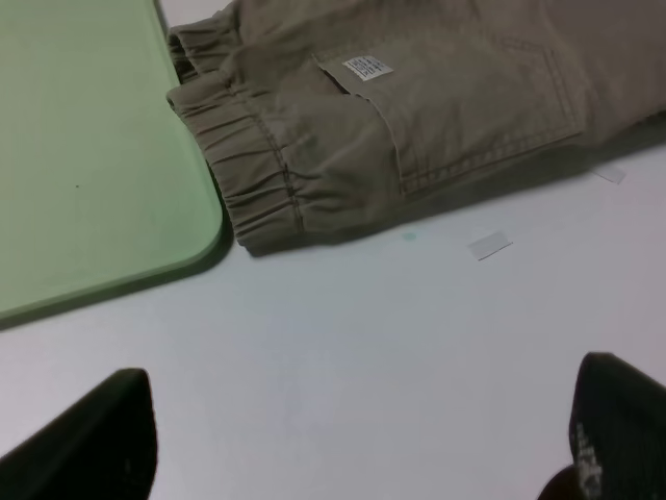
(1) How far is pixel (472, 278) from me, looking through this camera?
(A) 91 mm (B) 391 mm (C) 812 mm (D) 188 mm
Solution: B
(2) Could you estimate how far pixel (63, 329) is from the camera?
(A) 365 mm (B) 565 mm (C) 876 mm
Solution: A
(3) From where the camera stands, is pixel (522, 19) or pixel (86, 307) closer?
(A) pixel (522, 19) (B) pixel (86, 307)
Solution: B
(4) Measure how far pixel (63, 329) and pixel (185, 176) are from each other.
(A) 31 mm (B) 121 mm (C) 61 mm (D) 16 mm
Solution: B
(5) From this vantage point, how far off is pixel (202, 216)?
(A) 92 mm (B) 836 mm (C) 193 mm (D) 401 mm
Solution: D
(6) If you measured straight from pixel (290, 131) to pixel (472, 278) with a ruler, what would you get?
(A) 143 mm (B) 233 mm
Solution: A
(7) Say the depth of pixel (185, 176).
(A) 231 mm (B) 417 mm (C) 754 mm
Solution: B
